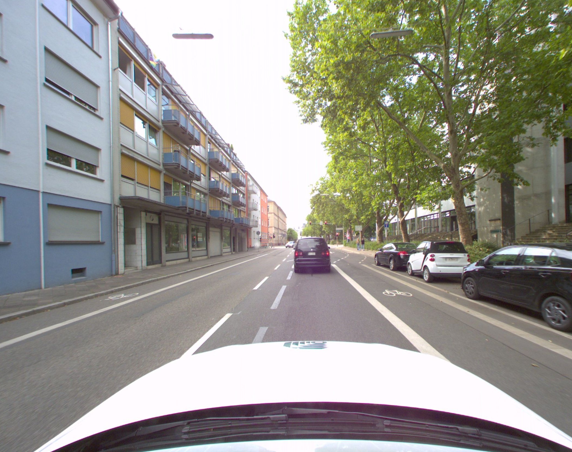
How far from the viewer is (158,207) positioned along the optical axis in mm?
16200

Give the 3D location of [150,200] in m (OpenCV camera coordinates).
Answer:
(-7.16, -1.30, 14.70)

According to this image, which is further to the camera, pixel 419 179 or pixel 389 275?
pixel 419 179

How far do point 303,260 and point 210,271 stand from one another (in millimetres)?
6101

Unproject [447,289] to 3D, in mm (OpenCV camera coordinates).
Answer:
(5001, 1942, 7855)

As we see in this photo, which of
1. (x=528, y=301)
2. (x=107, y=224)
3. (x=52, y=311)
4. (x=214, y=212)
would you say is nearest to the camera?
(x=528, y=301)

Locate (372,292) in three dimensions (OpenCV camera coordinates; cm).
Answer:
(251, 191, 744)

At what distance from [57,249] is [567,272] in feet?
47.2

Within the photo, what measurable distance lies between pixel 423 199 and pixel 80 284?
18.3 metres

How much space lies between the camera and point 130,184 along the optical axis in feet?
48.5

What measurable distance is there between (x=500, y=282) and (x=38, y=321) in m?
10.2

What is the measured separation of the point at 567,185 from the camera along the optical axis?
20436mm

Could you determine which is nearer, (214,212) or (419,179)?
(419,179)

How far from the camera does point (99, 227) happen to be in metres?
12.4

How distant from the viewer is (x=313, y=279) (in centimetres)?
1043

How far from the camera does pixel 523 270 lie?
16.1ft

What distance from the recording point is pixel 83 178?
11.6m

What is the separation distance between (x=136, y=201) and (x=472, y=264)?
14.7 m

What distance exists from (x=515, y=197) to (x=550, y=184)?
6.91ft

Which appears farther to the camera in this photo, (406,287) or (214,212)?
(214,212)

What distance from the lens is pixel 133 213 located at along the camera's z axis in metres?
15.2

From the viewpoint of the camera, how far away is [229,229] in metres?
32.9

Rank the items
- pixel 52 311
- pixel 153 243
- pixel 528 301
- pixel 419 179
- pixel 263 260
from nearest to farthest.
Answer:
pixel 528 301 < pixel 52 311 < pixel 153 243 < pixel 419 179 < pixel 263 260
